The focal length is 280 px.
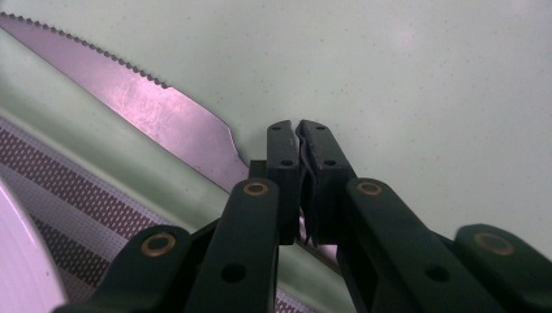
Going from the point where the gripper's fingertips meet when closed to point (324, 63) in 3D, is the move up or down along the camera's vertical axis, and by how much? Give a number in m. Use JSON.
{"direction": "up", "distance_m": 0.033}

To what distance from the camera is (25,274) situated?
0.083m

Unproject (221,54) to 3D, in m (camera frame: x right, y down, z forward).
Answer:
(-0.022, -0.041, 0.112)

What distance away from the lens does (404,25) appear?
115mm

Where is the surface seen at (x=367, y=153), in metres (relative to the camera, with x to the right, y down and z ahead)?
(0.037, -0.001, 0.114)

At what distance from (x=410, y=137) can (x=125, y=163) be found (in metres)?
0.113

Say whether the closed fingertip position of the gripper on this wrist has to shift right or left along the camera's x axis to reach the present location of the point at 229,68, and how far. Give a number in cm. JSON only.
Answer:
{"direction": "left", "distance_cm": 2.3}

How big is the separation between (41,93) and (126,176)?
0.048m

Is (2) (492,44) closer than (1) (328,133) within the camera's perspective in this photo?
No

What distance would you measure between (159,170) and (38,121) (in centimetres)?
4.7

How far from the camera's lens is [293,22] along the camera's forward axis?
4.46 inches

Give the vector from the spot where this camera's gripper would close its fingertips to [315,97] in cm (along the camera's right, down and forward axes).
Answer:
(1.1, -1.9, 0.5)

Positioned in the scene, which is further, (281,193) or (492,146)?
(492,146)

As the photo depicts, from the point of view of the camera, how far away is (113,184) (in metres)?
0.102

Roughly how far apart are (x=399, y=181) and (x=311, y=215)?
0.169 feet

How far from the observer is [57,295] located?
0.078m

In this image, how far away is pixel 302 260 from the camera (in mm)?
102

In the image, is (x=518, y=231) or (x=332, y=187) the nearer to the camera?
(x=332, y=187)

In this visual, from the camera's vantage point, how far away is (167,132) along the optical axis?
111mm

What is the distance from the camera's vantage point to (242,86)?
11.2cm

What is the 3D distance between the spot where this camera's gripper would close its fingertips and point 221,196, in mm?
33

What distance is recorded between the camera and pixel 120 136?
11.0cm

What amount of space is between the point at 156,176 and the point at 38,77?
60mm

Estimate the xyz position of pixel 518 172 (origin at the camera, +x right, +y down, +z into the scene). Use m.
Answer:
(0.100, 0.007, 0.116)

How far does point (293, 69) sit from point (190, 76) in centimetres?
4.1
